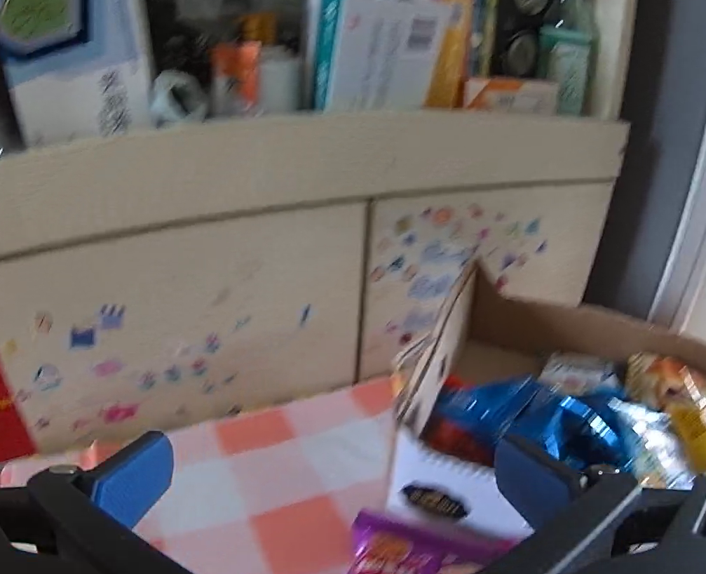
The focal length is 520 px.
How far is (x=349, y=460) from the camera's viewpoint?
1.130ft

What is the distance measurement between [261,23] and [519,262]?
0.289 m

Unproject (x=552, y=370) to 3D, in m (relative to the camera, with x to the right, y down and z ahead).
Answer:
(0.149, 0.060, 0.366)

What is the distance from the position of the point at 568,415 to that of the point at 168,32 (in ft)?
1.140

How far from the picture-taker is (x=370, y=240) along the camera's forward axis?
36.5cm

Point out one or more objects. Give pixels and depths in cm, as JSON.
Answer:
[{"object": "open cardboard box", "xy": [551, 327], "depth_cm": 41.0}, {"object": "cream cabinet", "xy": [201, 306], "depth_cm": 33.3}, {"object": "orange-checked cloth", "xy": [264, 474], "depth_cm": 33.0}, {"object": "purple packet", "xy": [410, 552], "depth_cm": 25.0}]

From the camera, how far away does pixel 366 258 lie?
37.2 cm

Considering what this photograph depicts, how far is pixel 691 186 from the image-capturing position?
1.476ft

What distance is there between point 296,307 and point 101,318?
0.135 m

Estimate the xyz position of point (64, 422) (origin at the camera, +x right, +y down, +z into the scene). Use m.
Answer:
(-0.209, 0.096, 0.329)

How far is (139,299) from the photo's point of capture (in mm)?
312

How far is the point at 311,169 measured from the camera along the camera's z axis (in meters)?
0.320

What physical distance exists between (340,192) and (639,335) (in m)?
0.264

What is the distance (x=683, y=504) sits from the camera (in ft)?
0.239

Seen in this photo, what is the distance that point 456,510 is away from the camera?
0.911ft

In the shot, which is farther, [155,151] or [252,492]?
[252,492]

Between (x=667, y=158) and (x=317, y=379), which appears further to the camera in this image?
(x=667, y=158)

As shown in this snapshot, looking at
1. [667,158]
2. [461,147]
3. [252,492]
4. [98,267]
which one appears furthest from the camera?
[667,158]
